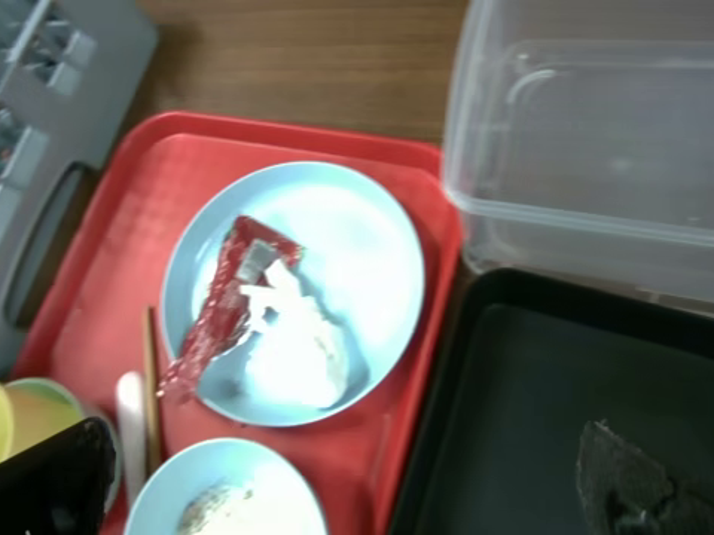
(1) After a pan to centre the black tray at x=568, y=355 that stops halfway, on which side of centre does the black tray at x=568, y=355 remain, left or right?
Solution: right
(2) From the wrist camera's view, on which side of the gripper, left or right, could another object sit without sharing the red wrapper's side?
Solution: right
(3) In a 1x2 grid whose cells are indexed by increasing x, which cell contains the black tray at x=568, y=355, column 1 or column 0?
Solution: column 1
